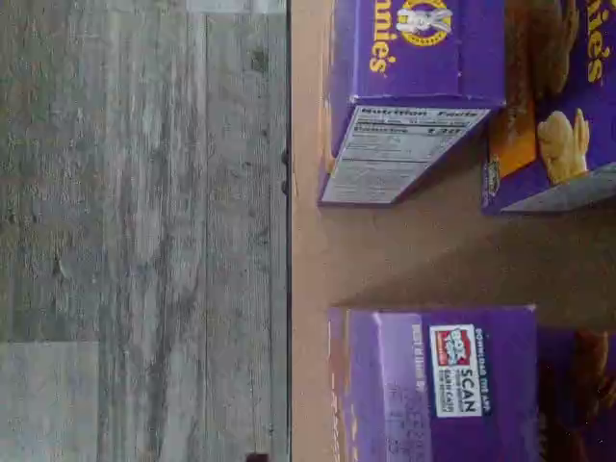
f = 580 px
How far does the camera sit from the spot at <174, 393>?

About 42.2 cm.

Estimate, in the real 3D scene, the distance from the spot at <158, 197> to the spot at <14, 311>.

Looks like 13.1 cm.

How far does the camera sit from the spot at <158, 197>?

43.3 cm from the camera.

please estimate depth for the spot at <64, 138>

I'd say 43.4 cm.

